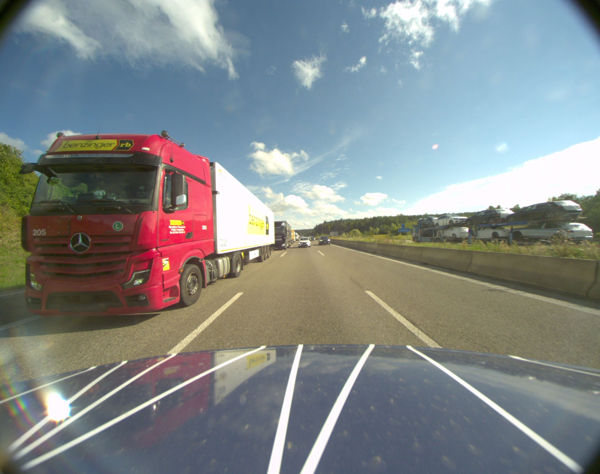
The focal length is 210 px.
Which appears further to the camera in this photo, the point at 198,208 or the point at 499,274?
the point at 499,274

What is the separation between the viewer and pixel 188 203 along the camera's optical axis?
16.3ft

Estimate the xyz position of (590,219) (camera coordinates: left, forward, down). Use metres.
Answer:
(-3.29, 2.40, -0.23)

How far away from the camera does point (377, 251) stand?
1866cm

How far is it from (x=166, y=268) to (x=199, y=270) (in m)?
1.36

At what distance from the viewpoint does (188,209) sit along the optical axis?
4991mm

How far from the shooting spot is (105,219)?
3601 millimetres

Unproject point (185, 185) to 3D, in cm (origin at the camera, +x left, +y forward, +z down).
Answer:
(271, 494, -127)

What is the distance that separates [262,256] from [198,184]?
8801 millimetres

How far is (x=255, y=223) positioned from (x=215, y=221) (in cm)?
532

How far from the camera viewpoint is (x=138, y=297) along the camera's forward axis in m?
3.69

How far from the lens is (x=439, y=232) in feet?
99.6

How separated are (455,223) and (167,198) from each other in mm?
29807

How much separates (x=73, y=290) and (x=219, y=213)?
3.76 m

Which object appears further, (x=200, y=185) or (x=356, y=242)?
(x=356, y=242)

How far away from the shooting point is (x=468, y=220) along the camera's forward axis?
917 inches

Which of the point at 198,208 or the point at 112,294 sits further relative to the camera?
the point at 198,208

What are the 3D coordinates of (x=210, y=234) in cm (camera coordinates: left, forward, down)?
(261, 606, -14)

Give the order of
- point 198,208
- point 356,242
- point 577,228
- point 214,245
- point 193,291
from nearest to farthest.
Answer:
point 577,228 → point 193,291 → point 198,208 → point 214,245 → point 356,242

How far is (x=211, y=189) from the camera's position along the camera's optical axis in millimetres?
6458

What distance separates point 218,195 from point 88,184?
296cm

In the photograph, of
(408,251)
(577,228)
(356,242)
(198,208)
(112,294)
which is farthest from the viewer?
(356,242)

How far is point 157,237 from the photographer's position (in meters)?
3.98
